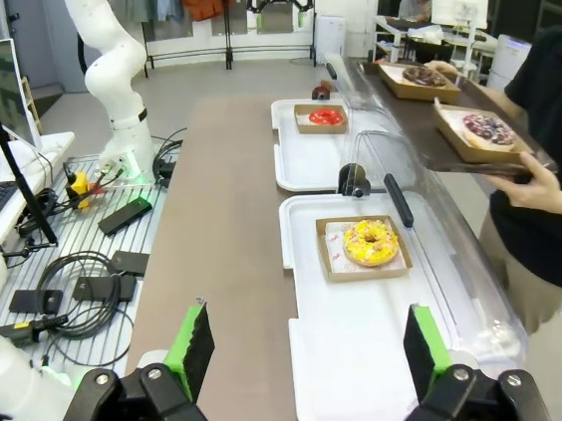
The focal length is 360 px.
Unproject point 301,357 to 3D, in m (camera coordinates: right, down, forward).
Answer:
(0.026, 0.194, 0.449)

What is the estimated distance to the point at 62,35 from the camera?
3242 mm

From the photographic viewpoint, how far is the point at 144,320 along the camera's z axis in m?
0.52

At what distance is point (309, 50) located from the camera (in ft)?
12.87

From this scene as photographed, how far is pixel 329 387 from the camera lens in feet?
1.41

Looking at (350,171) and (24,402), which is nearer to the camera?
(24,402)

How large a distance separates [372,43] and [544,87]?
3830 mm

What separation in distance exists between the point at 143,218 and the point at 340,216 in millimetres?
545

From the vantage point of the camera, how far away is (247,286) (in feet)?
1.88

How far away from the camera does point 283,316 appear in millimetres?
526

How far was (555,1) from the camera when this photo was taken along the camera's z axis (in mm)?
2725

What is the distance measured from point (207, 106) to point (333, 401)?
0.95 m

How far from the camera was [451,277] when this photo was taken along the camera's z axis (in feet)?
1.22

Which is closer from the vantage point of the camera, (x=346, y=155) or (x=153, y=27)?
(x=346, y=155)

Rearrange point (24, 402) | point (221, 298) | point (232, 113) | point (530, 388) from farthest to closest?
point (232, 113), point (221, 298), point (24, 402), point (530, 388)

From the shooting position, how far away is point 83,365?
23.16 inches

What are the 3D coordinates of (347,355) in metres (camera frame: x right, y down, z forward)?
(0.091, 0.201, 0.466)

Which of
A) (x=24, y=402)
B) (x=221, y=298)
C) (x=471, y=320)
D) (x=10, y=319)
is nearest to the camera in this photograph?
(x=471, y=320)

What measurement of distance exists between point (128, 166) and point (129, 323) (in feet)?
1.71

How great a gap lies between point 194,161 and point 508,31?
3947 mm

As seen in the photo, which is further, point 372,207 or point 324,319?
point 372,207

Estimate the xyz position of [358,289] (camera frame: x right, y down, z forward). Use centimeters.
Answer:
(12.3, 12.5, 55.7)

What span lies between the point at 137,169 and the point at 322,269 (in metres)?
0.71
